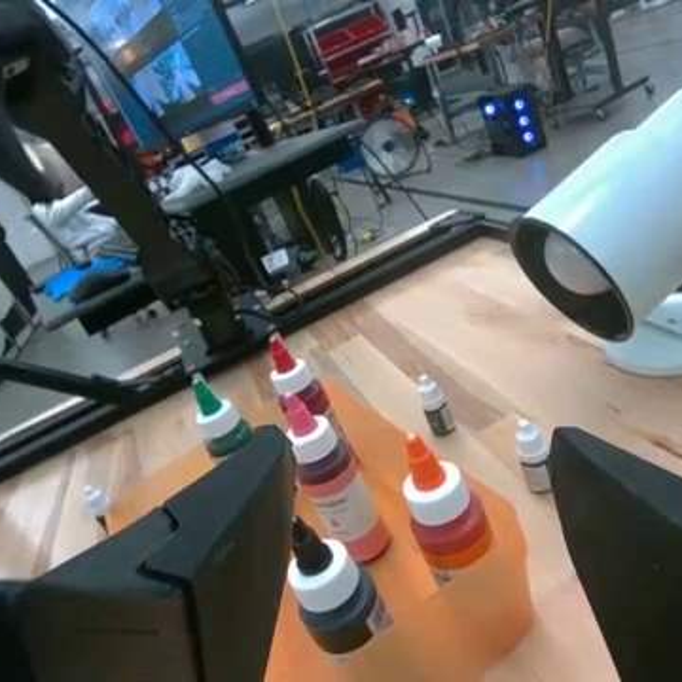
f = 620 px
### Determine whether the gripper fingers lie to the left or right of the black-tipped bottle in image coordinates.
right

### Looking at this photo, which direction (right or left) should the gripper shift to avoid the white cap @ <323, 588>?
right

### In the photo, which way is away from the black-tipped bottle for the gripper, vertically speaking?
up

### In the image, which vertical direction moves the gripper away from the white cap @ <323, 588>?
up

